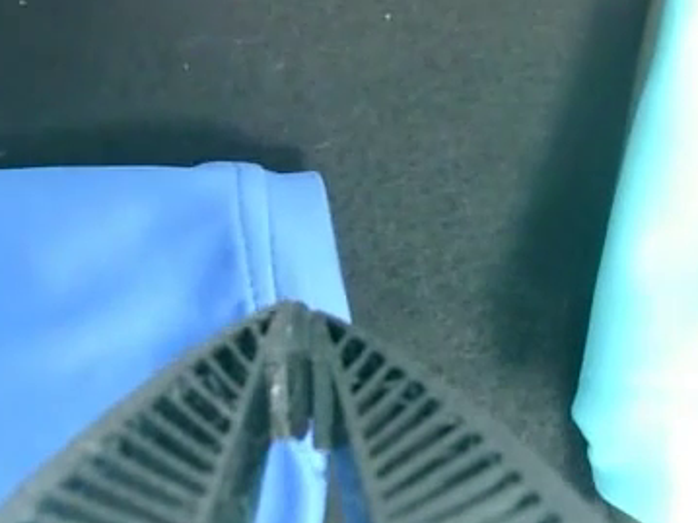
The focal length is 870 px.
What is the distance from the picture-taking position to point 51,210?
0.727 ft

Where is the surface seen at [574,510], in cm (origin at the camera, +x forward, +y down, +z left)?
(9.2, 2.6, -2.3)

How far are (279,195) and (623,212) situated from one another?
86 millimetres

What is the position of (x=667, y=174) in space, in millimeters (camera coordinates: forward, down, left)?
(209, -21, -77)

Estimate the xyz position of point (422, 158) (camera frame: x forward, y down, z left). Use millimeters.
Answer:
(238, -28, -20)

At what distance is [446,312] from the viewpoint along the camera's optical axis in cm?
23.7

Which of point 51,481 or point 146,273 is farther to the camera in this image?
point 146,273

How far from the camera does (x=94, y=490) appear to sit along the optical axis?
9.4cm

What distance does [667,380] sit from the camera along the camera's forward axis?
7.95 inches

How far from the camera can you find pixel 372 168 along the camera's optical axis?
237 millimetres

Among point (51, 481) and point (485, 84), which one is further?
point (485, 84)

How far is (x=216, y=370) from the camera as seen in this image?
0.117 meters

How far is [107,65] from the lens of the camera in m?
0.234

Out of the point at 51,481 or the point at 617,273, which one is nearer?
the point at 51,481

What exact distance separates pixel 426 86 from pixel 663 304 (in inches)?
3.34

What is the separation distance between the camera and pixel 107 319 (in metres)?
0.220

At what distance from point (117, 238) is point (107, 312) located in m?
0.018

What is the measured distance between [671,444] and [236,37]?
149 millimetres

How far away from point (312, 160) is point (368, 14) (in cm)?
4.4

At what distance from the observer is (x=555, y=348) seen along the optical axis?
238 mm

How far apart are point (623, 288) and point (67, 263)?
13.6cm
